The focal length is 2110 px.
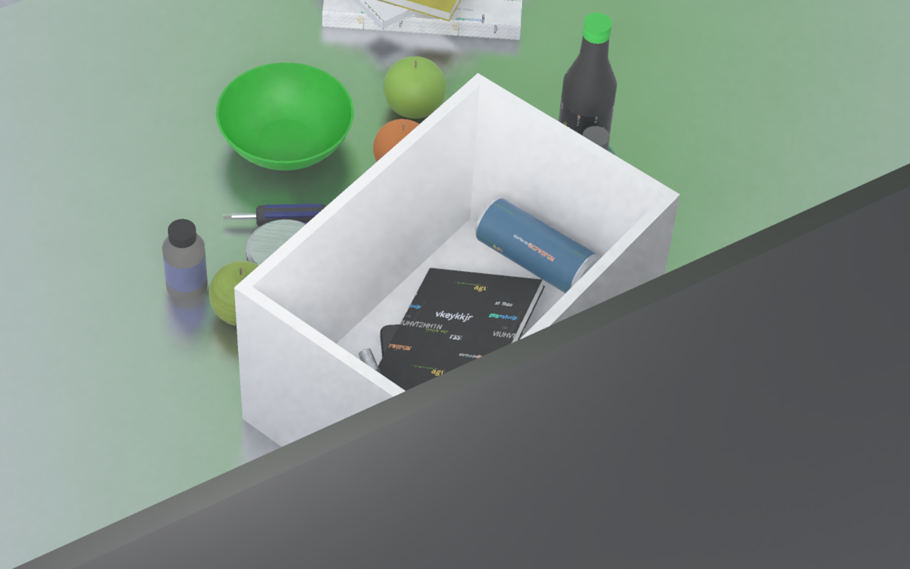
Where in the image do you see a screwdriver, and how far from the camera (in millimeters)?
(279,213), 2355 millimeters

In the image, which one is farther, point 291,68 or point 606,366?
point 291,68

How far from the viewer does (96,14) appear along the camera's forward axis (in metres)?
2.57

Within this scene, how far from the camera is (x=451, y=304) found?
2.27m

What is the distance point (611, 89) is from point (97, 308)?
61.0 centimetres

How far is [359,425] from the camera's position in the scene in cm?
154.9

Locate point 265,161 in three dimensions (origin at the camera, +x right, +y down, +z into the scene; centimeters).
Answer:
(-21.2, -13.8, 236.6)

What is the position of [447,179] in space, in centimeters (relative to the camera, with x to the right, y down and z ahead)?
(-0.8, -11.3, 228.1)

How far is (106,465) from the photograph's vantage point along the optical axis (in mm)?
2166

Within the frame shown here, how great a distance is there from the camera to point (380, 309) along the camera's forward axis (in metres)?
2.30

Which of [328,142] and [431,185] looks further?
[328,142]

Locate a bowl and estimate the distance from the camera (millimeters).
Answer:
(284, 115), 2474 millimeters

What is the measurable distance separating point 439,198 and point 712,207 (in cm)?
33.7

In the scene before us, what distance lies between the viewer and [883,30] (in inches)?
102.83

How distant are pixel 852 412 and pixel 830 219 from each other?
13.71 inches

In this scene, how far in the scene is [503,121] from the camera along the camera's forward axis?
2.23 meters

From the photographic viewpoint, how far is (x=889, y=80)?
2.56m

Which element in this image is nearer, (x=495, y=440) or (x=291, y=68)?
(x=495, y=440)

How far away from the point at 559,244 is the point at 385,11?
46.8 centimetres
